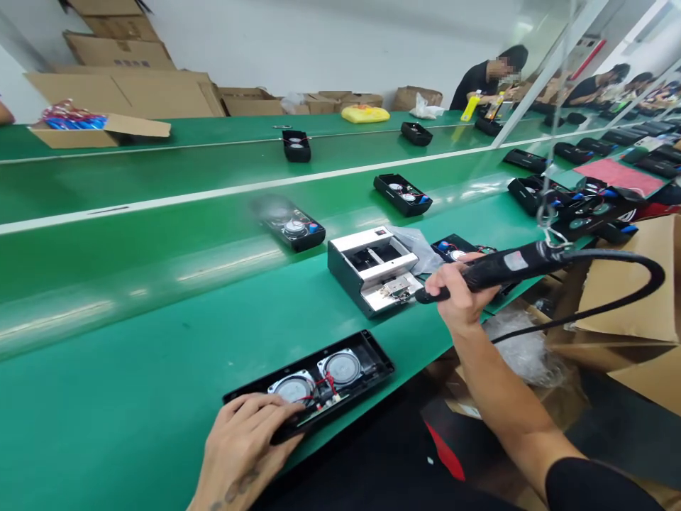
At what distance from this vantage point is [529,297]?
932 mm

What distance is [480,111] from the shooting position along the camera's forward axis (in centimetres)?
165.5

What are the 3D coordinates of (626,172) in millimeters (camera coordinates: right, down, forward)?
(1699, -656, 1075)

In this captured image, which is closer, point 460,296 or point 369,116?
point 460,296

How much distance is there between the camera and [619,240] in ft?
2.12

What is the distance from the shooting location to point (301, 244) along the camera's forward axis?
573 mm

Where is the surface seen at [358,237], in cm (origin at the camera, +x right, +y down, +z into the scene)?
(3.6, -4.4, 42.3)

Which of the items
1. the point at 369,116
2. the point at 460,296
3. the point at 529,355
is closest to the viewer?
the point at 460,296

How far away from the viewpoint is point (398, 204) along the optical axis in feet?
2.30

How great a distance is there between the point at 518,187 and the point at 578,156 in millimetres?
843

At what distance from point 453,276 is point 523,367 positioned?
902 millimetres

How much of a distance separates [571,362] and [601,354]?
0.15 metres

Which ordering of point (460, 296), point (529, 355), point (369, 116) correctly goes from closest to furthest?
1. point (460, 296)
2. point (529, 355)
3. point (369, 116)

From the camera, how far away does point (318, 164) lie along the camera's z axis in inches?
38.64

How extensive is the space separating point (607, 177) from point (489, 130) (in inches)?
33.74

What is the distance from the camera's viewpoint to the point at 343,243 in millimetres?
414

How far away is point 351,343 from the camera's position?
40.8 centimetres

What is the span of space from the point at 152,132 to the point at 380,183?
85.5 centimetres

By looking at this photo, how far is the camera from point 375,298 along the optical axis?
0.41 m

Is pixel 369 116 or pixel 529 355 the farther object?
pixel 369 116

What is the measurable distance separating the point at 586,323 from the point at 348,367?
74.7cm

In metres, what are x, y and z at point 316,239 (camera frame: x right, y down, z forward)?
(-0.058, -0.055, 0.585)
